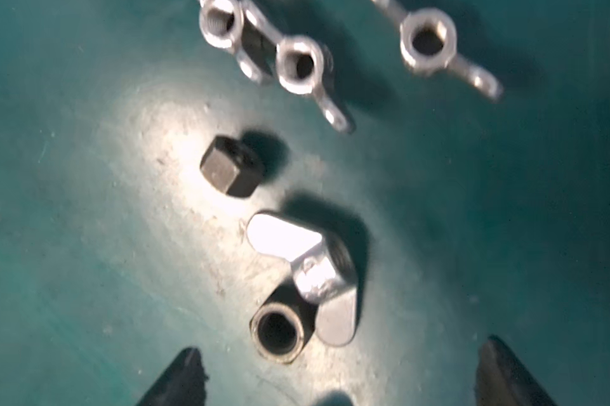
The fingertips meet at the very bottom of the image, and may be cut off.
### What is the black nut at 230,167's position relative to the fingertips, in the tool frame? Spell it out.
left three centimetres, up two centimetres, forward six centimetres

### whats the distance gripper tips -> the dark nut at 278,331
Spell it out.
seven centimetres

